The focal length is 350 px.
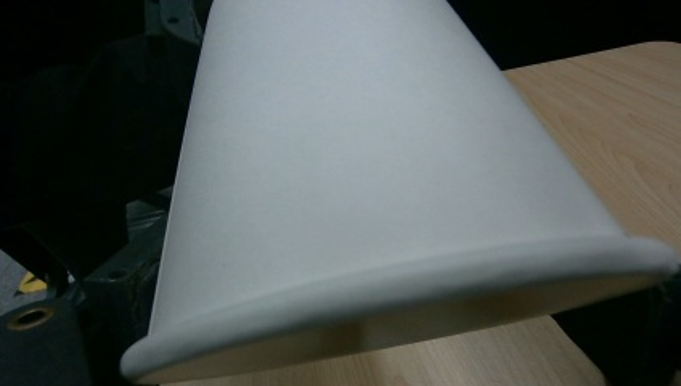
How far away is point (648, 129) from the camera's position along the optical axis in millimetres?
315

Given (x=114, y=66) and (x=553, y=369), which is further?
(x=114, y=66)

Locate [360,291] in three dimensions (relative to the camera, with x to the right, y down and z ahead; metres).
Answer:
(0.002, 0.011, 0.040)

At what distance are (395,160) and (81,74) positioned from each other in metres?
0.321

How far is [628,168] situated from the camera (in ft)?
0.909

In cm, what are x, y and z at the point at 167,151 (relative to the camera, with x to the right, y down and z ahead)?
(-13.5, -3.2, 27.3)

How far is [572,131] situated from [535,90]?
0.098m

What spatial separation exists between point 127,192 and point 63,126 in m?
0.066

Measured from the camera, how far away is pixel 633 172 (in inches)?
10.70

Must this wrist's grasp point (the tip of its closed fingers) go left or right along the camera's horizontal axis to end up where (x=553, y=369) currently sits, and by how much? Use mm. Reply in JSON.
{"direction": "right", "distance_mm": 95}

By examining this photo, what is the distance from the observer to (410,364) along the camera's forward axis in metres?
0.181

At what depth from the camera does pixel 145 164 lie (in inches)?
10.97

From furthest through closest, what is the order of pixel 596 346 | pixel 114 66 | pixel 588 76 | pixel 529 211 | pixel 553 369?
pixel 588 76, pixel 114 66, pixel 553 369, pixel 596 346, pixel 529 211

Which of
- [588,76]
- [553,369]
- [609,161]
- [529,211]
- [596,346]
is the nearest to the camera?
[529,211]

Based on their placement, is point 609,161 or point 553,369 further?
point 609,161

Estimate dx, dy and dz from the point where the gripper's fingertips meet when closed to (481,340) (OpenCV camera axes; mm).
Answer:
(66, 72, 73)

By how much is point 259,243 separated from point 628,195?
30.2 cm

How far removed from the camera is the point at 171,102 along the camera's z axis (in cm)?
25.3

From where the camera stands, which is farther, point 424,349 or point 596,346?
point 424,349

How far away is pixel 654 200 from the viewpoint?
246 mm

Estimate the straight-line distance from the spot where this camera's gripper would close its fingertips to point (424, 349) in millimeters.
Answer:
112

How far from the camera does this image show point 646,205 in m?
0.243

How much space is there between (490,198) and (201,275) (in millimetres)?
43

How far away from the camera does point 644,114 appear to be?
33.3 cm

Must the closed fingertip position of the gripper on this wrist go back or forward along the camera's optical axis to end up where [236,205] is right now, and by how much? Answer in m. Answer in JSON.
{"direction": "back", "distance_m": 0.059}

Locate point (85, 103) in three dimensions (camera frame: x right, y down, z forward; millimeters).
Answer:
(-188, -66, 257)

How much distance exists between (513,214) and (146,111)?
274 millimetres
